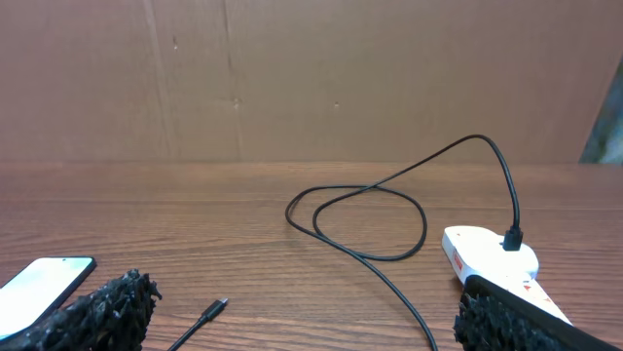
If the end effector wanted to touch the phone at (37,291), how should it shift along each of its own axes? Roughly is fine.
Go 29 cm left, 18 cm down and 17 cm forward.
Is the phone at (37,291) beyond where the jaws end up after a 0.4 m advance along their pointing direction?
No
